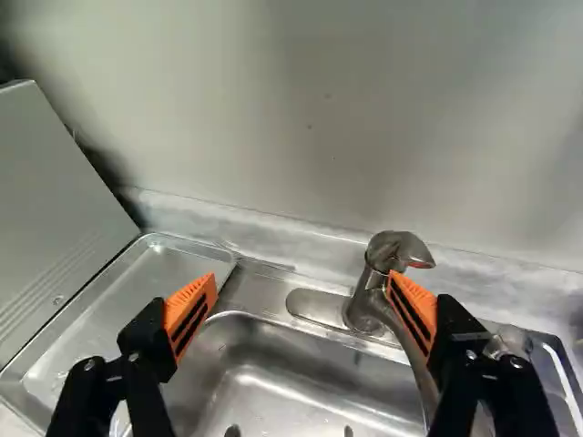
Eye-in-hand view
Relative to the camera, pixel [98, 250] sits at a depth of 39.4 cm.
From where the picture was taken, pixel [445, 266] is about 34.4 cm away.
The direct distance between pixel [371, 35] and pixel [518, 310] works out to 46.2 cm.
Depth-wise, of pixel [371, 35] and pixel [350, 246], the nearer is pixel [371, 35].
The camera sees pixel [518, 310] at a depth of 35.4 cm.
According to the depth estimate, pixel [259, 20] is 21.9 cm from the camera.
